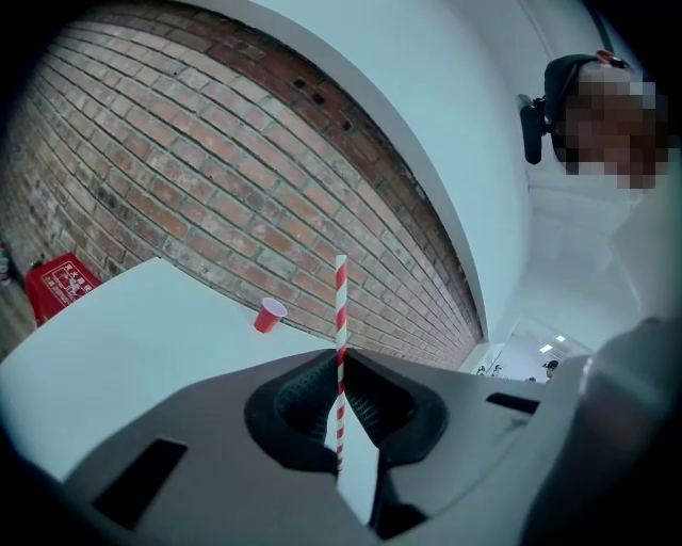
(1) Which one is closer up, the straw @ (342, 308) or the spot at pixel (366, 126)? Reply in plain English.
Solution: Looks like the straw @ (342, 308).
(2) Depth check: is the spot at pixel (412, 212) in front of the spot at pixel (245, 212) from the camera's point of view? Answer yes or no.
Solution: no
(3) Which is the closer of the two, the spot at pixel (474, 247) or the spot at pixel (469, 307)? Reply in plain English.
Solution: The spot at pixel (474, 247) is closer to the camera.
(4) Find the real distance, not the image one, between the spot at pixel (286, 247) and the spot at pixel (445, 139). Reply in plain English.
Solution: It comes to 26.4 inches.
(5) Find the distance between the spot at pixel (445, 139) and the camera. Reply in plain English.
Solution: Somewhere near 16.2 inches.
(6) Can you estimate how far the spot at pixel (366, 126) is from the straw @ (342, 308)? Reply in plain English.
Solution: Just about 24.6 inches.
